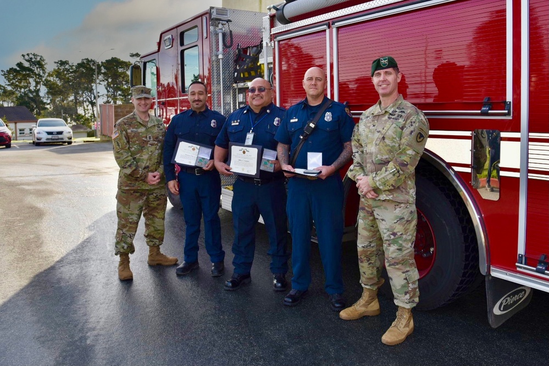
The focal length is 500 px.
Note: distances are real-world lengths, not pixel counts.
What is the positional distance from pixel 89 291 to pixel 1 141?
23.6 m

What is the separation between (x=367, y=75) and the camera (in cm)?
383

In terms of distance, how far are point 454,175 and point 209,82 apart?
3.90m

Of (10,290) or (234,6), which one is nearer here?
(10,290)

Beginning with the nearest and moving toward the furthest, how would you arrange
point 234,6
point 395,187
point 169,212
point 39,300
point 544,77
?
point 544,77
point 395,187
point 39,300
point 169,212
point 234,6

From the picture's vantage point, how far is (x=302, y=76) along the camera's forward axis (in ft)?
14.7

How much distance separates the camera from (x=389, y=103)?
331 cm

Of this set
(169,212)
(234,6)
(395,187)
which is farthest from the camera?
(234,6)

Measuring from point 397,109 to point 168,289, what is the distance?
8.18 feet

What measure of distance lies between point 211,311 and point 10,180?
9506 millimetres

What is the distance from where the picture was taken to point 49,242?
6008 mm

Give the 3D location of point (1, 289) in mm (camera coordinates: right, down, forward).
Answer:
(-2413, 941, 4449)

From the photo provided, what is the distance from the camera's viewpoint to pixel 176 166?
583 cm

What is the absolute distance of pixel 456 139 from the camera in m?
3.25

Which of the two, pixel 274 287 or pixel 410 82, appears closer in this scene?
pixel 410 82

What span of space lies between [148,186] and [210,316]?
1617 millimetres

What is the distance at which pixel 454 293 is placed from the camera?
348 cm

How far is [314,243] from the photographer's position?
5.73 metres

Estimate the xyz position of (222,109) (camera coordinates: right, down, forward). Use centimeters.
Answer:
(-65, -93, 629)

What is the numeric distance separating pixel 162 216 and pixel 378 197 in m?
2.49

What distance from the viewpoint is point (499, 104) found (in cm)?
299

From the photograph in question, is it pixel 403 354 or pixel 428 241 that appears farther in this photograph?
pixel 428 241

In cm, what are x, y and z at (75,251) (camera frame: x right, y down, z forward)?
(-223, 77, 563)
